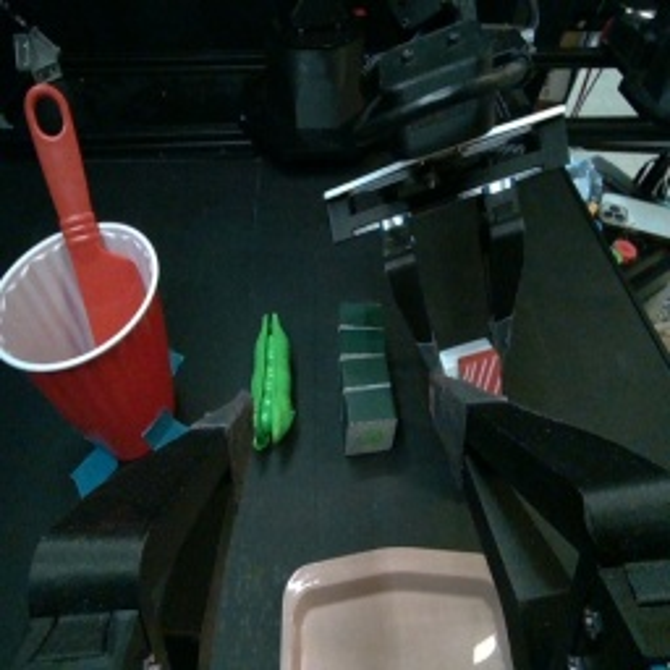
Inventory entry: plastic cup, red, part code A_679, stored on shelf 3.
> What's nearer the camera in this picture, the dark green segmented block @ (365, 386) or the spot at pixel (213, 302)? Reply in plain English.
Pretty sure it's the dark green segmented block @ (365, 386).
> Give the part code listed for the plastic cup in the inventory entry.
A_679
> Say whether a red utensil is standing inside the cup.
Yes, it is.
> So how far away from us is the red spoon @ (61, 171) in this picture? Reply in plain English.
Estimated at 26.5 cm.
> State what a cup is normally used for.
A cup is normally used for holding drinks.
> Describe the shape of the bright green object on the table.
It is long and narrow with bumpy sides, like a pea pod.
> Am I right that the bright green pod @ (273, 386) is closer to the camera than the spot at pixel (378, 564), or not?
No
